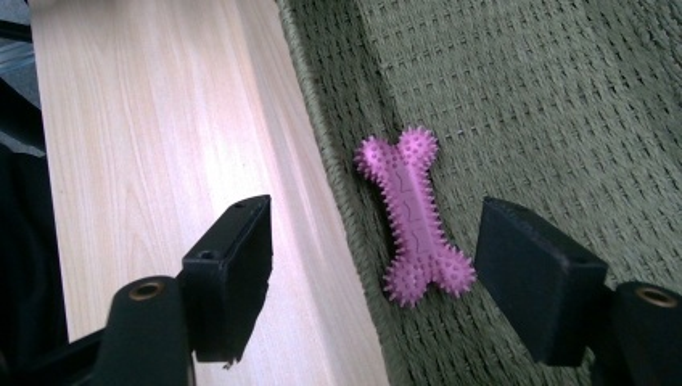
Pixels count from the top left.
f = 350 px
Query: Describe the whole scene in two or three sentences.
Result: Two black gripper jaws reach in from the bottom left and bottom right of the view. Between them, a pink bone-shaped toy covered in small spikes rests on a dark green woven material. A light wood-grain surface runs along the left of the woven material, with some dark items at the far left edge.
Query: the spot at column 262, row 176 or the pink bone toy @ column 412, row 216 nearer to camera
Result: the pink bone toy @ column 412, row 216
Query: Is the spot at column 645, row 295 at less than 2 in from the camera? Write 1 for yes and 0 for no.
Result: 0
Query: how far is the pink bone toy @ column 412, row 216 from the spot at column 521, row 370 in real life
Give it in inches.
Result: 4.9 in
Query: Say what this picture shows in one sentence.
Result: A pink, spiky bone-shaped toy lies on a green woven surface beside a pale wooden surface, with a black gripper's two jaws in front.
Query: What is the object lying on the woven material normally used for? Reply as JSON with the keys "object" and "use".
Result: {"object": "bone-shaped toy", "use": "for a dog to chew and play with"}
